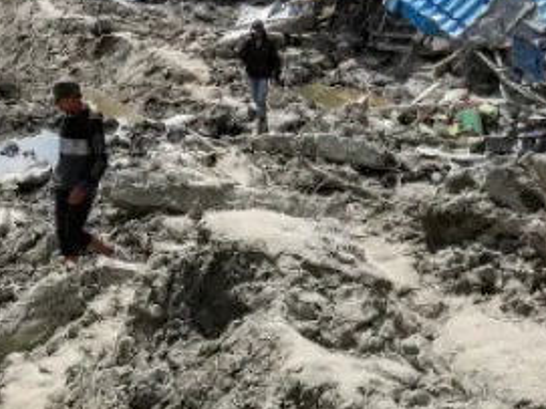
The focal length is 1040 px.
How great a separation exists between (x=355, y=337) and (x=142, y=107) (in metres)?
11.2

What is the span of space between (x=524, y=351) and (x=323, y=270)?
4.83ft

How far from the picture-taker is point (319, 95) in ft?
55.7

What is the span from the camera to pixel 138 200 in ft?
28.9

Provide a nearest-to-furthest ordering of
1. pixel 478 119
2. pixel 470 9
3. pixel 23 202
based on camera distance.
pixel 23 202
pixel 478 119
pixel 470 9

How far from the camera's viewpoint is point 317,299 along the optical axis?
559cm

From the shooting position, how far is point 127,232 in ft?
27.7

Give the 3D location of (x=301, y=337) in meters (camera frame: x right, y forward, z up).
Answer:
(0.12, 5.13, -0.62)

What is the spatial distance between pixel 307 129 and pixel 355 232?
4.25 meters

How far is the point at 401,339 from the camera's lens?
221 inches

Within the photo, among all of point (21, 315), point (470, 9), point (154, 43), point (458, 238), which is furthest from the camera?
point (154, 43)

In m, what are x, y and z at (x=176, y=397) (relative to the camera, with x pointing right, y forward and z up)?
(-0.47, 5.13, -0.93)

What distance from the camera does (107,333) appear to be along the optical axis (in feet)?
21.5

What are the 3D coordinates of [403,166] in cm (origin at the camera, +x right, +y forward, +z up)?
(130, 1124, 41)

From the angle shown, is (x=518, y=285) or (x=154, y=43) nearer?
(x=518, y=285)

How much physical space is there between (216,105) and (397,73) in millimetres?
4261

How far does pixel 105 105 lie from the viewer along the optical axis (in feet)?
56.2

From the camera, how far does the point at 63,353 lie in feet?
21.3

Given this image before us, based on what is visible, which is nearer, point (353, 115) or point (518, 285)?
point (518, 285)

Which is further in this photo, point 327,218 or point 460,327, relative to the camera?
point 327,218

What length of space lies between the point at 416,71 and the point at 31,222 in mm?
9948

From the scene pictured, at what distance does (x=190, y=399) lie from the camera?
5.02 m

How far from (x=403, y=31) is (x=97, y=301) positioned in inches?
513
